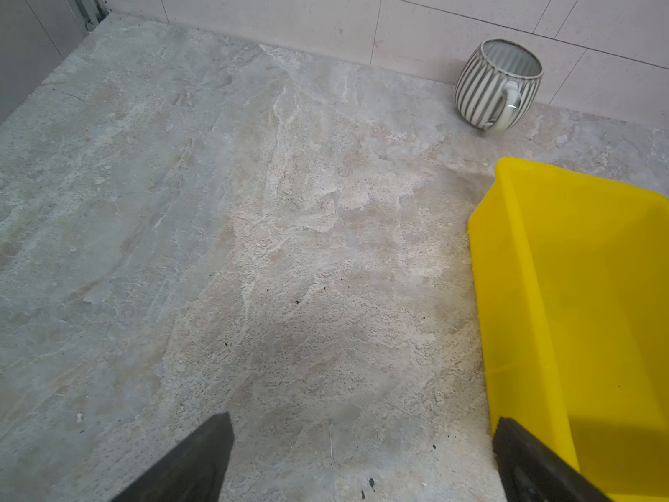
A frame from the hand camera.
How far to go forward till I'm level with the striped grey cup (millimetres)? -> roughly 309mm
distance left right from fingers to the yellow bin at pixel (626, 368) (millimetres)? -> right by 229mm
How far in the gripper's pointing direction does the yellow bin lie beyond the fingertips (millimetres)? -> roughly 118mm
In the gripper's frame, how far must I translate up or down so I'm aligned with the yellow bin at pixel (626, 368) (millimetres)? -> down by 112mm
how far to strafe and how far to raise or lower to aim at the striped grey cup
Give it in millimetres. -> right by 148mm / up by 113mm
